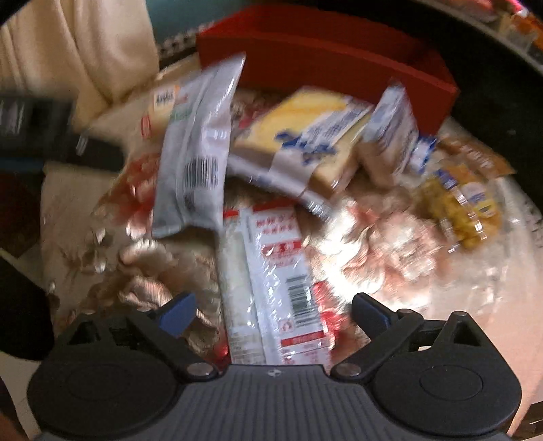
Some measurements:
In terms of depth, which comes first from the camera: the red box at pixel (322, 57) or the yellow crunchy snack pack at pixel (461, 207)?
yellow crunchy snack pack
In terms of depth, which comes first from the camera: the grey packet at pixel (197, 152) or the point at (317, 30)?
grey packet at pixel (197, 152)
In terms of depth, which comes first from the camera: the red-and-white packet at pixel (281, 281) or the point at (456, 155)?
red-and-white packet at pixel (281, 281)
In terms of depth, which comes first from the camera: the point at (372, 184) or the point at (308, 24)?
point at (372, 184)
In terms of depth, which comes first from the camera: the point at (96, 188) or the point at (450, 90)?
point at (450, 90)
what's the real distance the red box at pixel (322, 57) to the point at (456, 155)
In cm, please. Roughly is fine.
19
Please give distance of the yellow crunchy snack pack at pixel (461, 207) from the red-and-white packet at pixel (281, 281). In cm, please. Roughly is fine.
19
